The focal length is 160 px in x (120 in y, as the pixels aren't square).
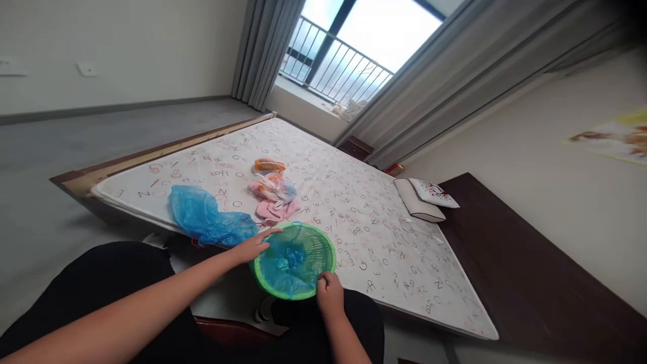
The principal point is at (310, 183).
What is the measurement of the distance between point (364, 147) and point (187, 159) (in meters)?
2.204

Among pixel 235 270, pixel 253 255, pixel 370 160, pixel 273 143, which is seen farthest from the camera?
pixel 370 160

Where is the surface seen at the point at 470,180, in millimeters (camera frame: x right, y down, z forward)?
(1728, -38, 1692)

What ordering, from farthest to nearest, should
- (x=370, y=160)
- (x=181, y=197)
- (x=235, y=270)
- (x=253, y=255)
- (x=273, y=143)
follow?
(x=370, y=160) → (x=273, y=143) → (x=235, y=270) → (x=181, y=197) → (x=253, y=255)

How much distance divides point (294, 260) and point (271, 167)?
1.953ft

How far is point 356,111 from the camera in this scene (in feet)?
6.921

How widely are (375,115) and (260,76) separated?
1.554 metres

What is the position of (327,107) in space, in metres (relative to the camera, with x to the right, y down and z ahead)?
(0.250, -1.514, 2.387)

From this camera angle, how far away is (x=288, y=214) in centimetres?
78.7

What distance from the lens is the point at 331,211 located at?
982 millimetres

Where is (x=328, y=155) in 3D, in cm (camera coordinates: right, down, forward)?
(17.7, -34.6, 152.4)

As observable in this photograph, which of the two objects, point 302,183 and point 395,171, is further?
point 395,171

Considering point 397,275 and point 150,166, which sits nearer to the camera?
point 150,166

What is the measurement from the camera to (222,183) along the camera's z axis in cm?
78.3

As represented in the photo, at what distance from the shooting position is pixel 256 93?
6.823ft

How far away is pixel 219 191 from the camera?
74.3cm

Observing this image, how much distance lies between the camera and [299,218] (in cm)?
82.4

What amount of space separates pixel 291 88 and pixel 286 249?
9.297ft

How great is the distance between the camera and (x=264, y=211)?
717mm

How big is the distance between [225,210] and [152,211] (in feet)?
0.784

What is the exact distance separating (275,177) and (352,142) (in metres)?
1.786

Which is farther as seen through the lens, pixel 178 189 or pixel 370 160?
pixel 370 160

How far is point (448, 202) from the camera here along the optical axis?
153.1 centimetres
